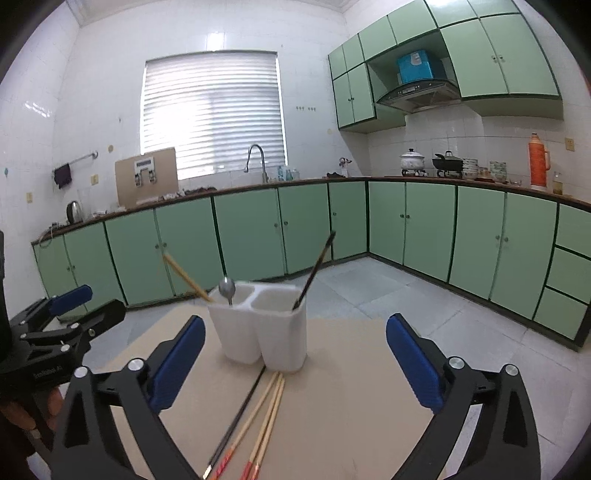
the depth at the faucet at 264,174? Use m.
Around 2.00 m
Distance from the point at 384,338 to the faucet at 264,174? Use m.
Around 1.90 m
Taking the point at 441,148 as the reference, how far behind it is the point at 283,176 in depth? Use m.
Around 0.58 m
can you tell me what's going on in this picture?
it's a kitchen with green cabinets and a tiled floor, seen from above a tan surface with a white two-part utensil holder and some loose chopsticks on it, with black and blue gripper jaws on either side.
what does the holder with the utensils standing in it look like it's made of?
it looks like it's made of plastic.
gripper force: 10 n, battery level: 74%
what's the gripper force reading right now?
the gripper force is 10 n.
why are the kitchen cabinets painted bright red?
they aren't red, the cabinets are green.
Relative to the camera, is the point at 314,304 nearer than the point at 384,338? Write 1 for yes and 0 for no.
0
